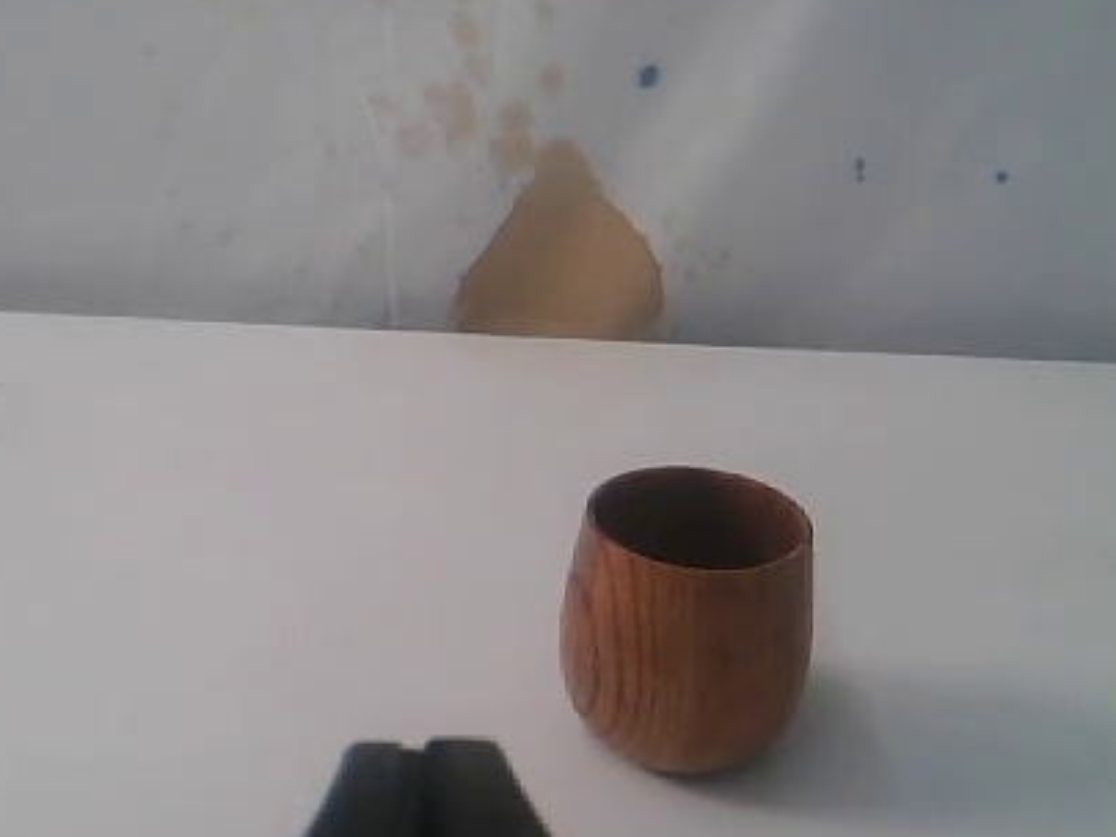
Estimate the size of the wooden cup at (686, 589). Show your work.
Physical span ≈ 9.7 cm
Endpoints: (686, 469), (686, 772)
Span in pixels = 772 - 469 = 303 px
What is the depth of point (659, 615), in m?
0.39
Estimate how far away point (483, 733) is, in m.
0.43
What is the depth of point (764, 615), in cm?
38.4
